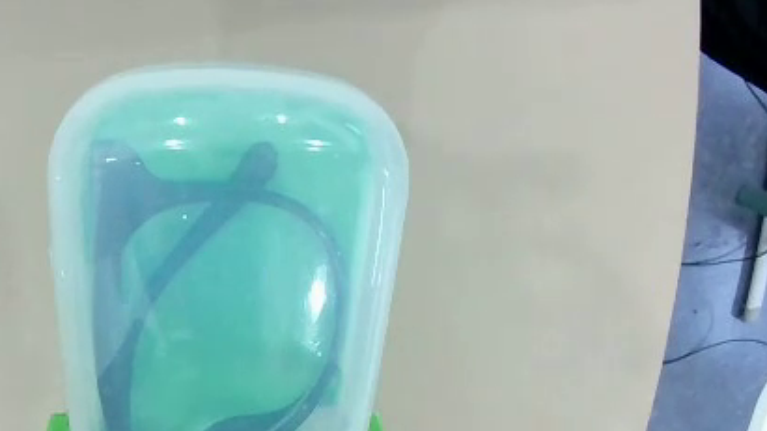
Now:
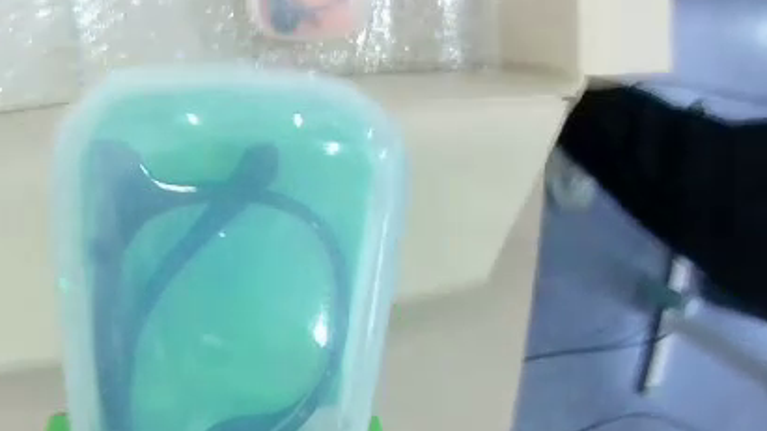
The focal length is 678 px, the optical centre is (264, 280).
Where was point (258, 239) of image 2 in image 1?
moved
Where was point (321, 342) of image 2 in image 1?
moved
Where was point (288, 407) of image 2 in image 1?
moved
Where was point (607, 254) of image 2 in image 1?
[706, 155]
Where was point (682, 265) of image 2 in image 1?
out of view
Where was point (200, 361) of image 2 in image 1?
moved
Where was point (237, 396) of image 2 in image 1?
moved
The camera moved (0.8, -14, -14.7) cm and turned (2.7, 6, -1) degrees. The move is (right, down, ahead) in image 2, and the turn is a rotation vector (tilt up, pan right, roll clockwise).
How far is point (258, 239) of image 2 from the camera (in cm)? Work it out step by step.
Match in image 1: it moved, so can't triangulate
Depth ≈ 10.7 cm
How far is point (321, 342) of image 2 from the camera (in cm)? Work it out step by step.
Match in image 1: it moved, so can't triangulate
Depth ≈ 11.3 cm
